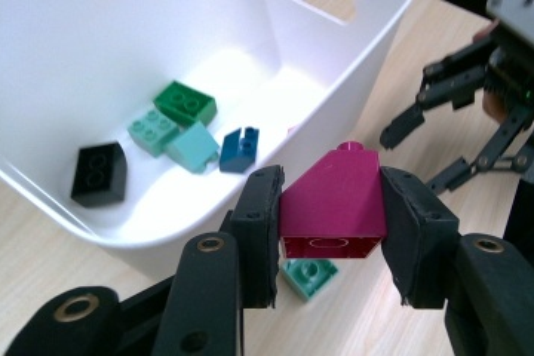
Sanity check: how long is the green brick at (189, 107) really?

About 0.053 meters.

Roughly how far is the green brick at (189, 107) from the teal brick at (155, 129) in the actual scene?

Roughly 0.036 meters in a straight line.

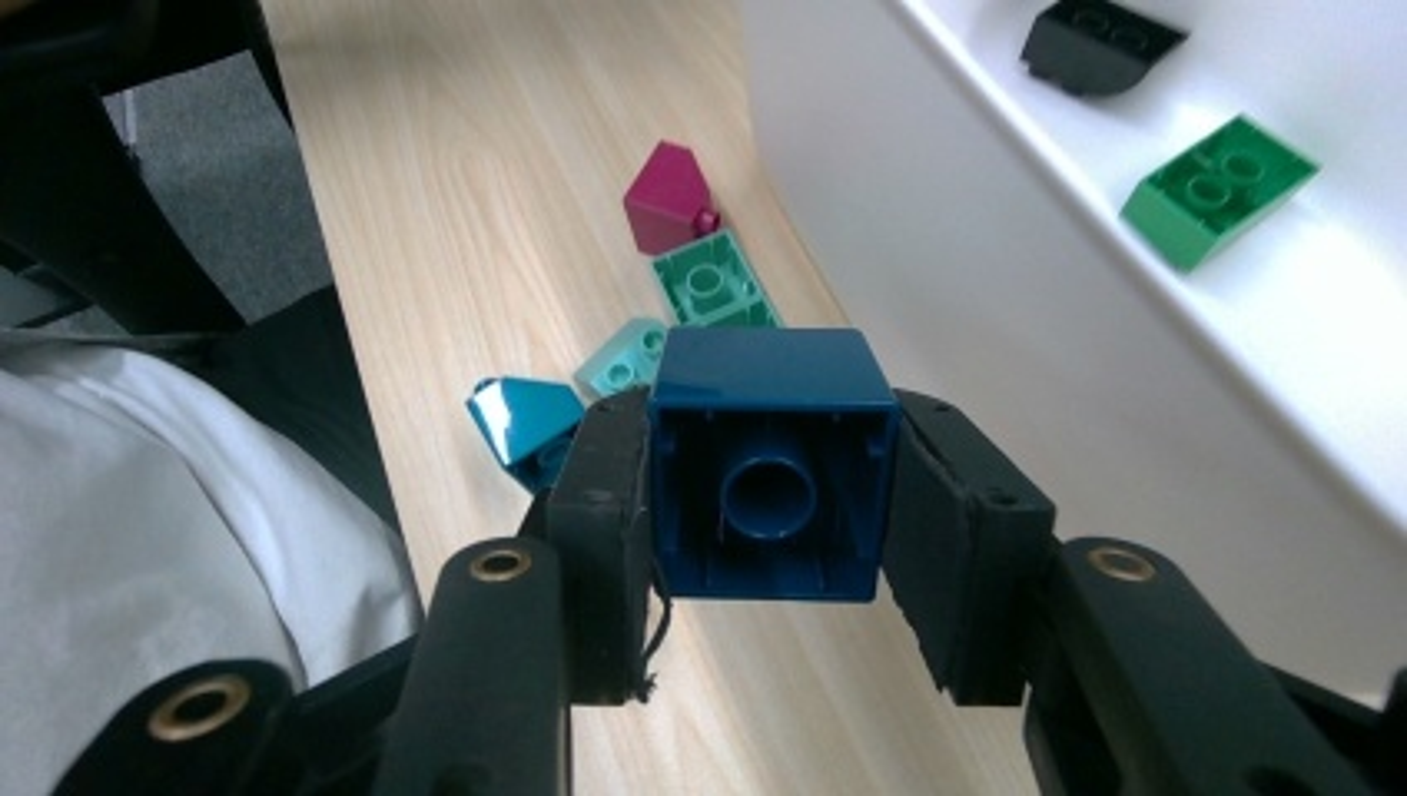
Roughly how far is the magenta block at (671, 213) from the blue block at (525, 409) in the actual scene?

Roughly 0.087 meters in a straight line.

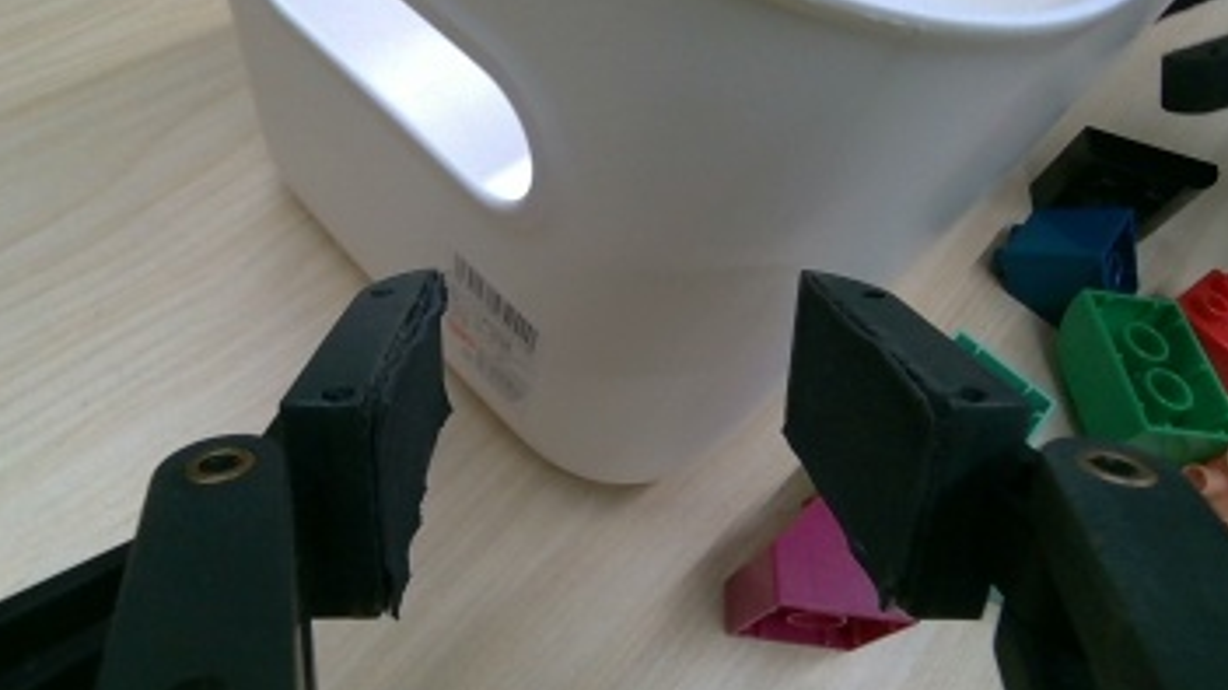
Roughly how far is the green brick at (1152, 404) from the small label at (491, 334) in the actual scene?

Roughly 0.191 meters in a straight line.

